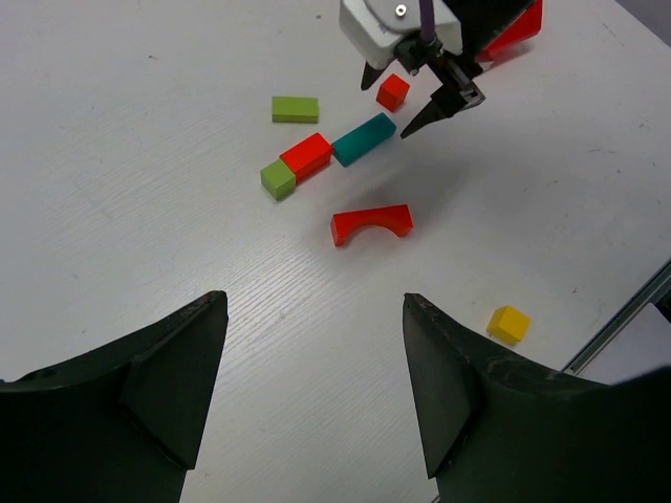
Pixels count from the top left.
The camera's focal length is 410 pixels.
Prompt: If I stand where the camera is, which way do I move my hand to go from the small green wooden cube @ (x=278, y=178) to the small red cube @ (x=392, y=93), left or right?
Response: Right

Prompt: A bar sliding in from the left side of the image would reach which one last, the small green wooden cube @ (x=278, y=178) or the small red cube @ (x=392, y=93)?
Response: The small red cube

